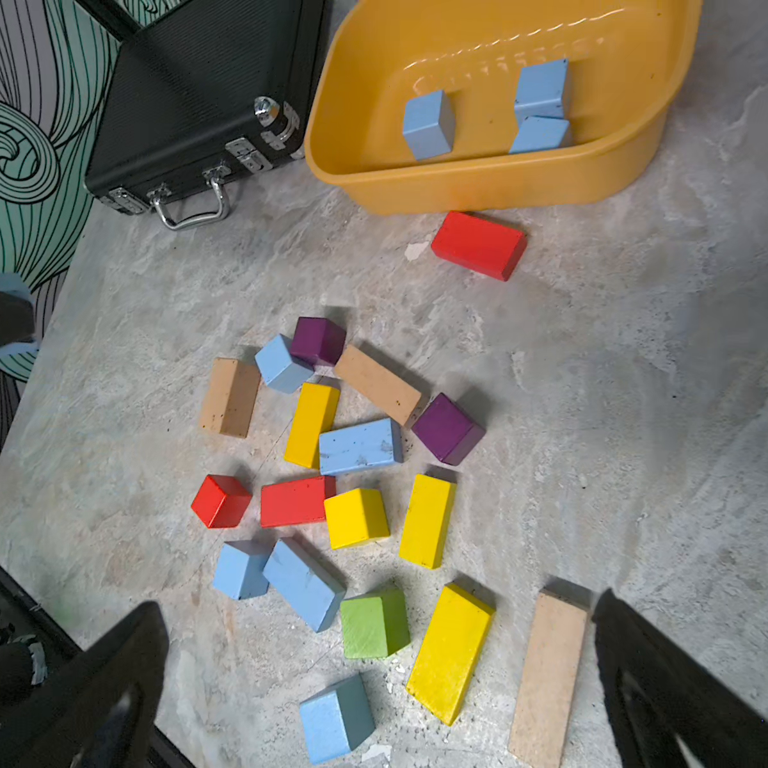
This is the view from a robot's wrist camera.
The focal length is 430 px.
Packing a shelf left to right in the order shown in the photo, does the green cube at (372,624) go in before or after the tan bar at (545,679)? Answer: before
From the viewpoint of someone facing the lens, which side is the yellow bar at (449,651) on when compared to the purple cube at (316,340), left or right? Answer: left
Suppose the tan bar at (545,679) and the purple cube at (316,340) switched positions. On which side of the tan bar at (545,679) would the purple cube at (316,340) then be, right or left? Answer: right
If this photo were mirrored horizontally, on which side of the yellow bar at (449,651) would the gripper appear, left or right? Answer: right
